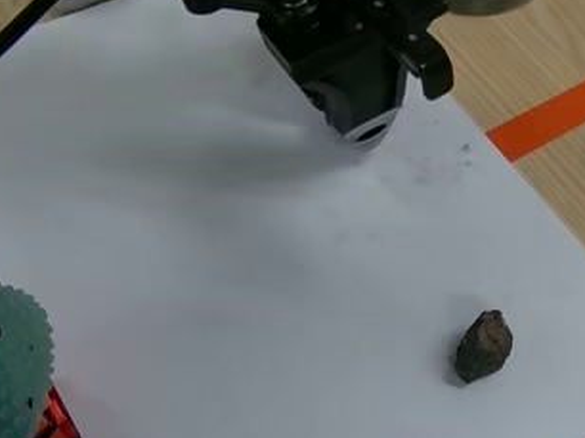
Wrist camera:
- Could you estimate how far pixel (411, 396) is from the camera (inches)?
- 11.1 in
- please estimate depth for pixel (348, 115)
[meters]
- 0.295 m
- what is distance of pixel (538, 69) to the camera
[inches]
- 14.3 in
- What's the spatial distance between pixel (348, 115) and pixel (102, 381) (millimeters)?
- 139 mm
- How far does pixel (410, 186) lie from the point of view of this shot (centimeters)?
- 33.3 cm
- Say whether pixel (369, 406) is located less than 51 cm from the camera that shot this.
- Yes
